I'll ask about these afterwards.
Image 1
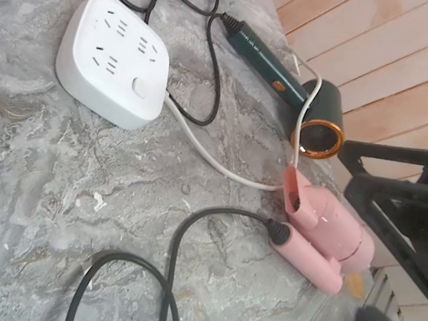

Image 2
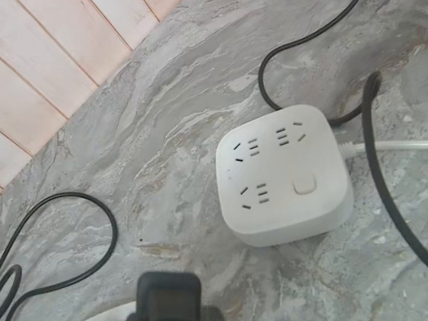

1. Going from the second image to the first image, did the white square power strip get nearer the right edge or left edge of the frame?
Left edge.
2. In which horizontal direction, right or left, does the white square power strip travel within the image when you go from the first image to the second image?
Right.
